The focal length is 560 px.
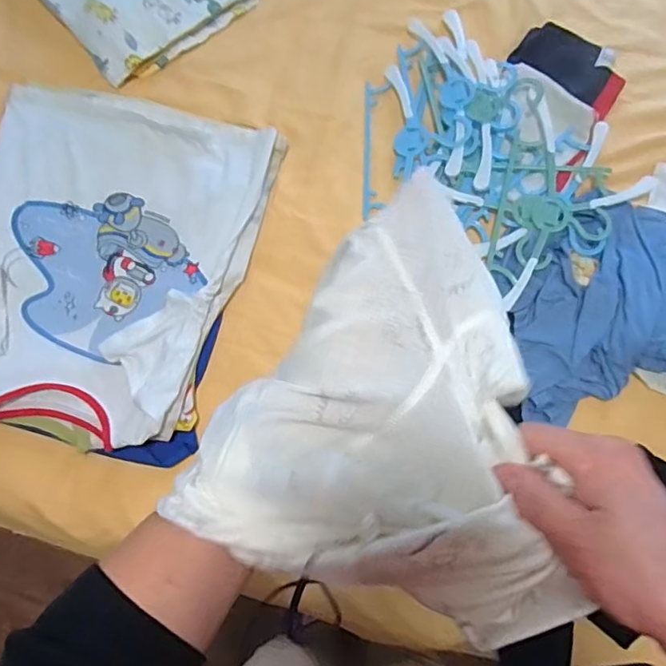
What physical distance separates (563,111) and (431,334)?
69.4cm

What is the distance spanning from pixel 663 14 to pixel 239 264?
0.811 m

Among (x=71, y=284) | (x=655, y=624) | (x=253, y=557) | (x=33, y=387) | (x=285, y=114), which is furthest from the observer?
(x=285, y=114)

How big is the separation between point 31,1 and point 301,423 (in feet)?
3.336

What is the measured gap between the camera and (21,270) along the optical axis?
812mm

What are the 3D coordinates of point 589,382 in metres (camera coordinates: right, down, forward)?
(0.346, 0.068, 0.759)

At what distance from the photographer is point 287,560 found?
29.6 centimetres

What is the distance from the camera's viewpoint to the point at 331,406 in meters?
0.312

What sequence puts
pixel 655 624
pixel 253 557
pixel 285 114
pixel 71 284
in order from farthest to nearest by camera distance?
pixel 285 114 → pixel 71 284 → pixel 253 557 → pixel 655 624

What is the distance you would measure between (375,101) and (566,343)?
47.9 centimetres

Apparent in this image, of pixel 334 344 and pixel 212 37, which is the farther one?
pixel 212 37

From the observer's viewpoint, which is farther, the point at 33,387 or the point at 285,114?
the point at 285,114

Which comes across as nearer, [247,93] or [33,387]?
[33,387]

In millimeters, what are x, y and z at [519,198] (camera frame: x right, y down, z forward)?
(274, -197, 833)

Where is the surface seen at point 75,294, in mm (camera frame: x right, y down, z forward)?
(-373, -55, 816)

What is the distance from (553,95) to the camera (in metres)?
0.852

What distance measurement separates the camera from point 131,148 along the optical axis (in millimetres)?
858

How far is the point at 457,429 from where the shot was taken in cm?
30.1

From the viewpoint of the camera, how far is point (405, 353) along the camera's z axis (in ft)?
1.021

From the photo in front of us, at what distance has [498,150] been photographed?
2.838 feet

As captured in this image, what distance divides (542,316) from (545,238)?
0.116 m

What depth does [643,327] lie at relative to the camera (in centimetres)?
77.3

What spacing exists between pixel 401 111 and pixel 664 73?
432 millimetres
